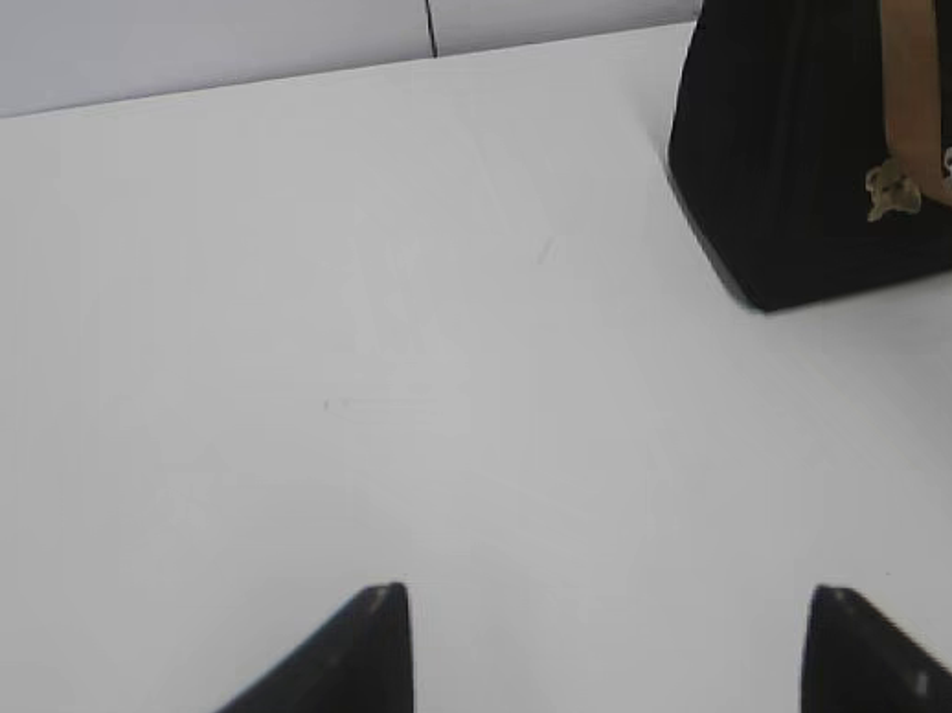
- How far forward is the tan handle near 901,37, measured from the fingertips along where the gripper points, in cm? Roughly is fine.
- Around 30 cm
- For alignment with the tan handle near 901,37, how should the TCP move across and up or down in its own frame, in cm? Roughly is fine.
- 12 cm to the right and 9 cm up
